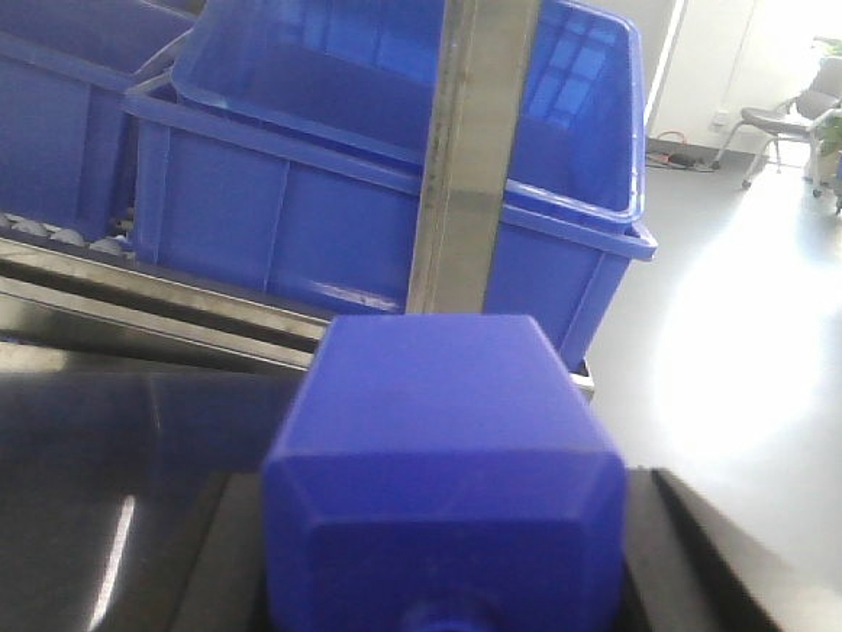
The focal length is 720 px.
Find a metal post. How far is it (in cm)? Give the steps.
Pixel: (487, 39)
Opposite edges: (428, 150), (508, 160)
Size in the image = sqrt((508 - 428)^2 + (160 - 150)^2) = 81 px
Actual size: about 6.1 cm
Distance from the camera = focal length * actual size / size in the image = 720 * 6.1 / 81 = 54.2 cm
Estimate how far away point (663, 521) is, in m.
0.091
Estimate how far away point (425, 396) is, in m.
0.085
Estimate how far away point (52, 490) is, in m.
0.473
